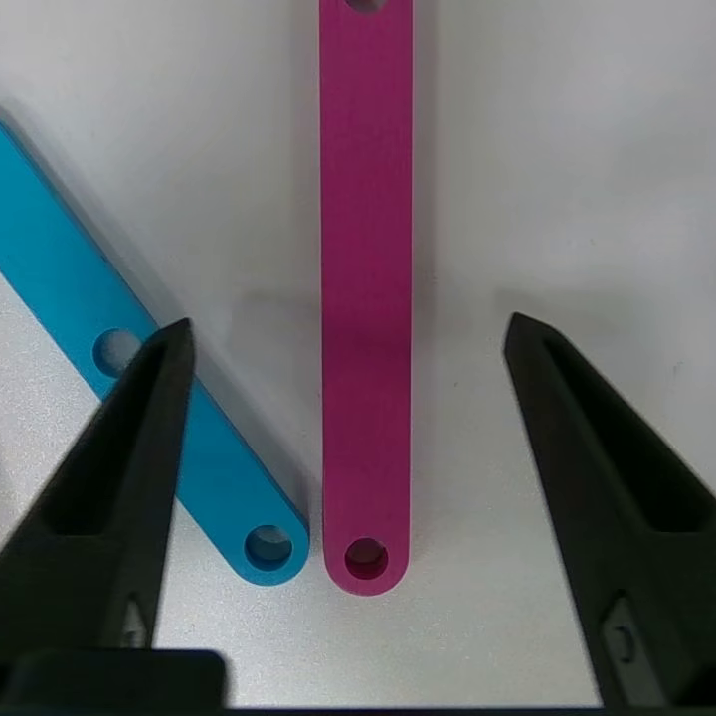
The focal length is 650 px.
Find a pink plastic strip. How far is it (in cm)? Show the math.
Location: (363, 384)
Edge pixels: (321, 297), (411, 297)
Span in the image = 411 - 321 = 90 px
Physical span ≈ 1.8 cm
Depth = focal length · physical span / span in the image = 650 · 1.8 / 90 = 13.0 cm
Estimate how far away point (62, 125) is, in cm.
13.2
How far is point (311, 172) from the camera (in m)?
0.132
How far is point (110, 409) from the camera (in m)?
0.107
